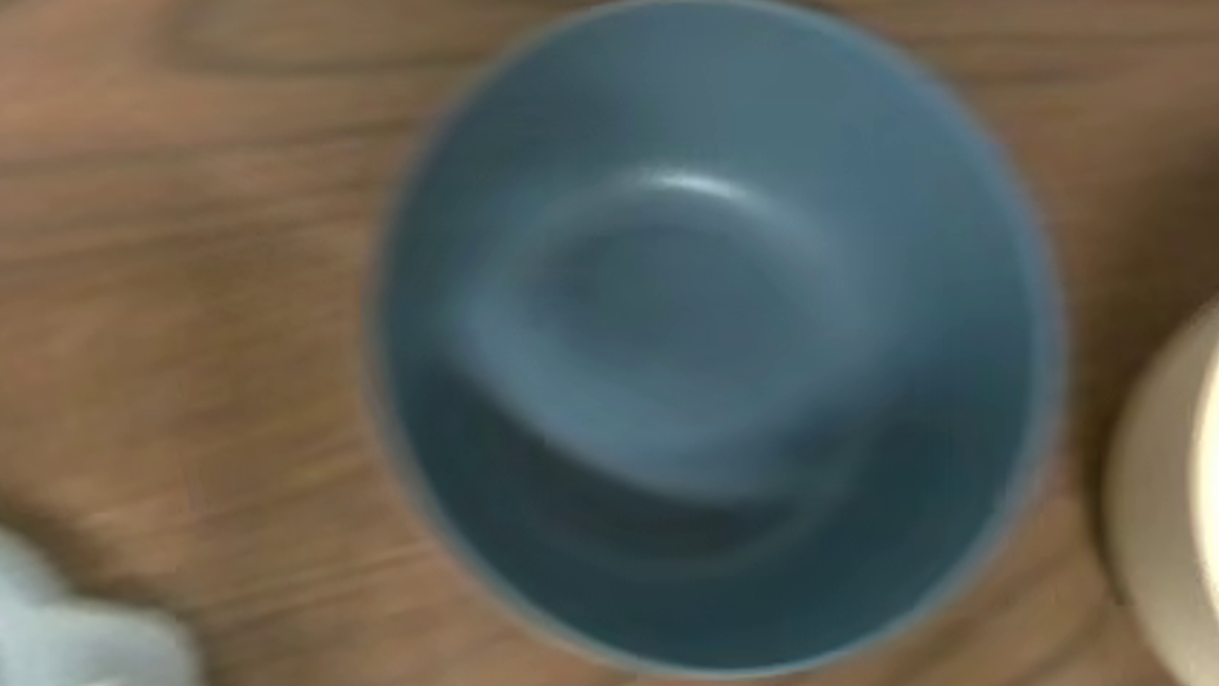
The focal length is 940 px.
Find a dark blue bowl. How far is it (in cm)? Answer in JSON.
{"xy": [721, 318], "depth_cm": 28.8}
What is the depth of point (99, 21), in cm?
28.7
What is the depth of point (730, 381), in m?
0.286
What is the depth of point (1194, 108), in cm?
30.5
